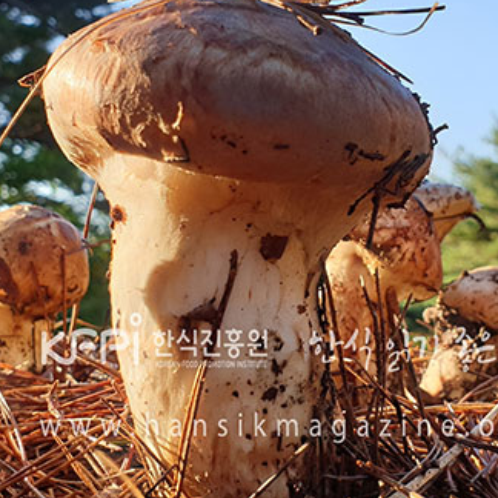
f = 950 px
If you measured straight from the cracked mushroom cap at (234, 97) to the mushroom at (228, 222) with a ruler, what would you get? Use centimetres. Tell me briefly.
~3 cm

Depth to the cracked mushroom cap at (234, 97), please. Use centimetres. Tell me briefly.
The camera is 19 cm from the cracked mushroom cap at (234, 97).

